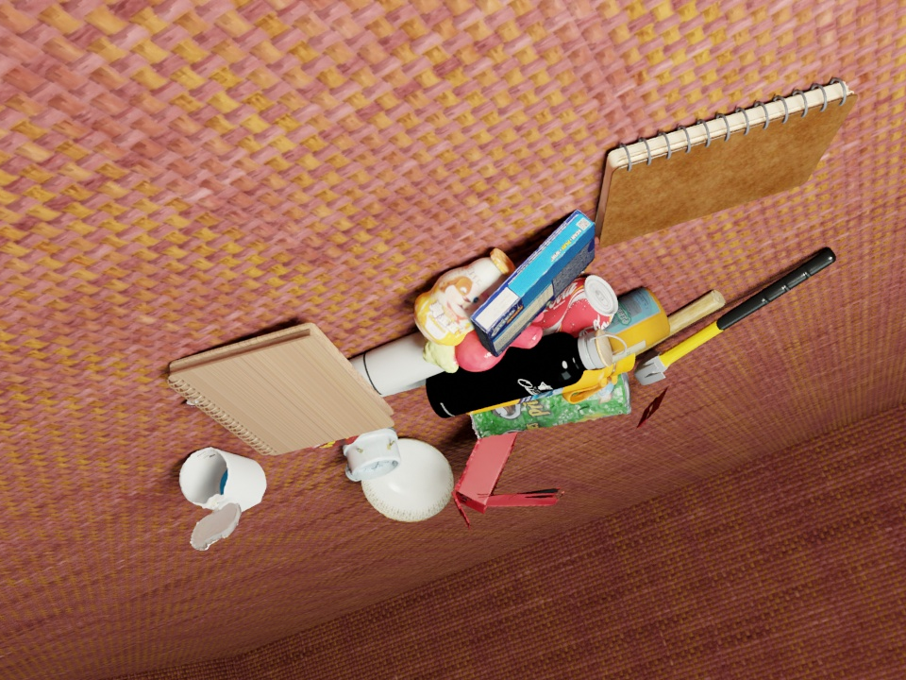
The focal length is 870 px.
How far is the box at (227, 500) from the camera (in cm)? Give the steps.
Endpoints: (205, 447), (205, 550)
Actual span ≈ 13.2 cm
Apparent span = 550 - 447 = 103 px
Depth = focal length · actual span / apparent span = 870 · 13.2 / 103 = 111.5 cm
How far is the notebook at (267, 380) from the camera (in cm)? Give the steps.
Endpoints: (169, 366), (394, 424)
Actual span ≈ 24.8 cm
Apparent span = √((394 - 169)² + (424 - 366)²) = 232 px
Depth = focal length · actual span / apparent span = 870 · 24.8 / 232 = 93.0 cm
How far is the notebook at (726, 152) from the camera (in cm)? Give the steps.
Endpoints: (599, 192), (849, 112)
Actual span ≈ 24.4 cm
Apparent span = √((849 - 599)² + (192 - 112)²) = 262 px
Depth = focal length · actual span / apparent span = 870 · 24.4 / 262 = 81.0 cm
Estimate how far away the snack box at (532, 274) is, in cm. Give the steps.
Endpoints: (594, 224), (480, 340)
Actual span ≈ 16.0 cm
Apparent span = √((594 - 480)² + (340 - 224)²) = 163 px
Depth = focal length · actual span / apparent span = 870 · 16.0 / 163 = 85.4 cm
